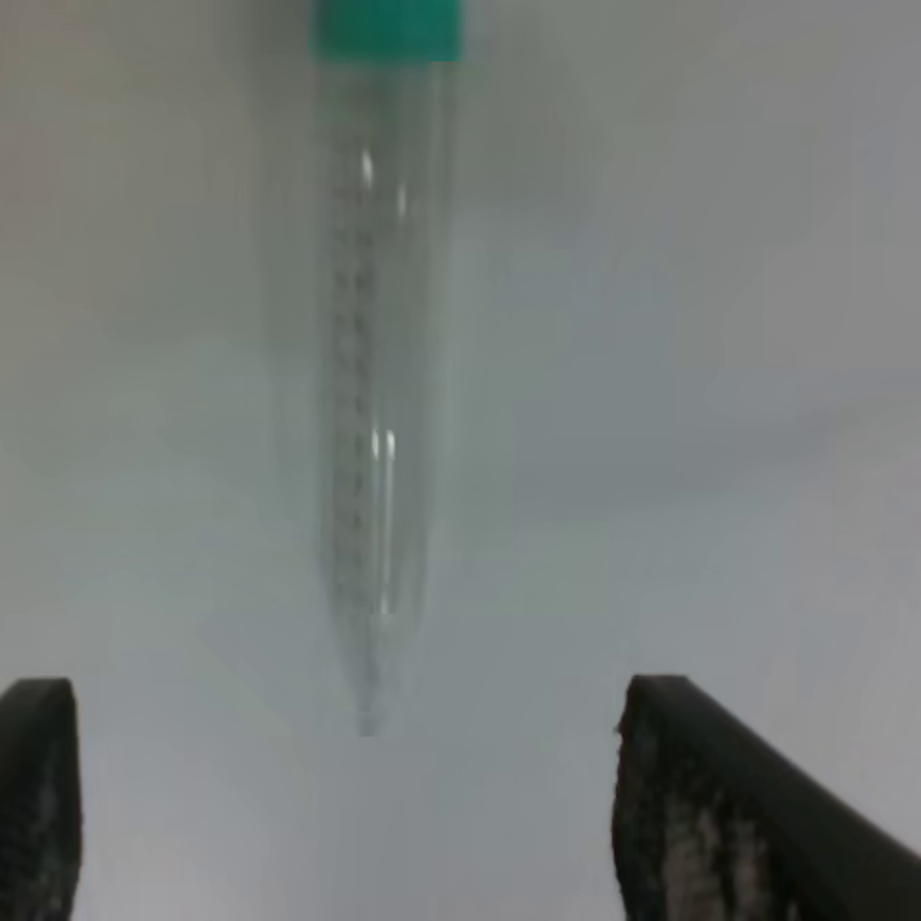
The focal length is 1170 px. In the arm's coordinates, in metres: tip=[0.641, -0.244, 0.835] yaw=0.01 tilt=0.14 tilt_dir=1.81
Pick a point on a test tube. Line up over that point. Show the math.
Test tube: at (377, 384)
Going straight down, the gripper lands at: (325, 503)
Gap right in the image ≈ 0.009 m
Gap up in the image ≈ 0.022 m
Image right, in the arm's axes = (cos(yaw), sin(yaw)) = (cos(0.01), sin(0.01)) = (1.000, 0.010)
Image up, in the arm's axes = (-sin(yaw), cos(yaw)) = (-0.010, 1.000)
Move = gap right · image right + gap up · image up = 0.009 · (1.000, 0.010) + 0.022 · (-0.010, 1.000) = (0.009, 0.022) m
Goal = tip + move = (0.641, -0.244) + (0.009, 0.022) = (0.650, -0.222) m
Length of the move = √(0.009² + 0.022²) = 0.024 m
Lined up already (within 0.02 m)? 0.024 ≥ 0.02, so no
